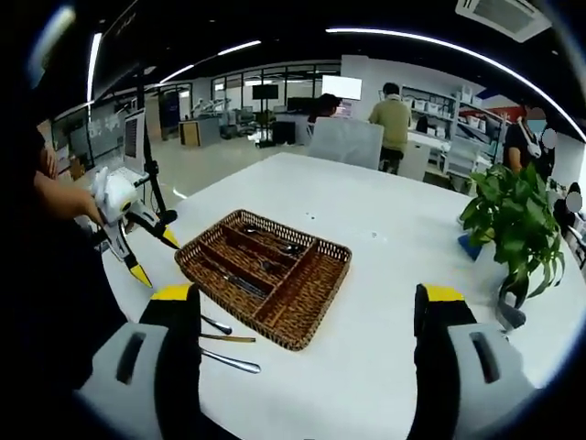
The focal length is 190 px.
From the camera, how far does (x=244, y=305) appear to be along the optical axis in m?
0.34

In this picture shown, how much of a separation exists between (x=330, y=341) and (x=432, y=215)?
622 mm

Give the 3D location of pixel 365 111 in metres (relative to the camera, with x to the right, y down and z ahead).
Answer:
(1.623, -2.403, 4.461)

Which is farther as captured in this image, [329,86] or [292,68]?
[292,68]

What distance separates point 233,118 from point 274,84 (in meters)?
2.27

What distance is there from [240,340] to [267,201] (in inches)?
19.62

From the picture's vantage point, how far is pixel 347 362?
24.1 cm

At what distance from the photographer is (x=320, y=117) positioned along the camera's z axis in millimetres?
1143

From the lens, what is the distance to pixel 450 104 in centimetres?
320.5

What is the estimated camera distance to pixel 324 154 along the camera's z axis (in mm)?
1183

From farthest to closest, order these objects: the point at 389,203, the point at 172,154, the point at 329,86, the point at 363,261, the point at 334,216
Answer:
the point at 172,154, the point at 329,86, the point at 389,203, the point at 334,216, the point at 363,261

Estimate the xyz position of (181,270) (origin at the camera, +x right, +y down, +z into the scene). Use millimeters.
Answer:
(-298, 165, 384)

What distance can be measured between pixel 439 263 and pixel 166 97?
710.6cm

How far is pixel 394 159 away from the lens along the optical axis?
2.07 metres

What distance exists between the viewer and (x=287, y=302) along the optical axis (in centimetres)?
34.8

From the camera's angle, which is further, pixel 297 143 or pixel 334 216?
pixel 297 143

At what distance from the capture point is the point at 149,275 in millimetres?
355

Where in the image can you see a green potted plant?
(513, 215)
